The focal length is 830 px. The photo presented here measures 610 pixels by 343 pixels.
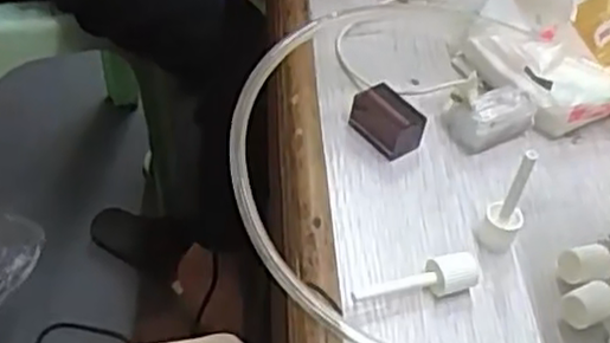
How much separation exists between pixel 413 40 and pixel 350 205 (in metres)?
0.162

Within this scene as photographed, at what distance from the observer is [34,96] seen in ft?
4.584

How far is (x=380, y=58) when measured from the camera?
1.783 ft

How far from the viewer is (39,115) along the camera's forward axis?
4.583 feet

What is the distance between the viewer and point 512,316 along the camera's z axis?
0.414 metres

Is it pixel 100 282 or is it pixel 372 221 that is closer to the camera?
pixel 372 221

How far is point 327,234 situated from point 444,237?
0.067 meters

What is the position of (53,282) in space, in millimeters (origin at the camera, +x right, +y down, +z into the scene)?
(-374, 165, 1239)

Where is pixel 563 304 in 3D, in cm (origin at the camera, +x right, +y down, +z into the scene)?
(12.5, 6.5, 40.4)

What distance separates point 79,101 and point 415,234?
1.120 meters

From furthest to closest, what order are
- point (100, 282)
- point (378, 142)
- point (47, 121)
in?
1. point (47, 121)
2. point (100, 282)
3. point (378, 142)

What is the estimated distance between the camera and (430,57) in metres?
0.549

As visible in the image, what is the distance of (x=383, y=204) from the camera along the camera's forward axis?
0.451m

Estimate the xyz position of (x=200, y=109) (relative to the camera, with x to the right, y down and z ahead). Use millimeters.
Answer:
(-129, -77, 1019)

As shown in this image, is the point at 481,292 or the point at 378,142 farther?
the point at 378,142

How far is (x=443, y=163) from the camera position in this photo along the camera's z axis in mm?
485

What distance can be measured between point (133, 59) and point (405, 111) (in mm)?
582

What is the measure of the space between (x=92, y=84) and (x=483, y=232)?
114.6 cm

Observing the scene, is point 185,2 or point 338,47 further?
point 185,2

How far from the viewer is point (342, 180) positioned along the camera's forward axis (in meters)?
0.463

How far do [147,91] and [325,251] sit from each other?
2.284ft

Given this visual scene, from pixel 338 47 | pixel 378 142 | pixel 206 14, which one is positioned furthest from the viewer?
pixel 206 14

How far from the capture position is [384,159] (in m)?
0.479
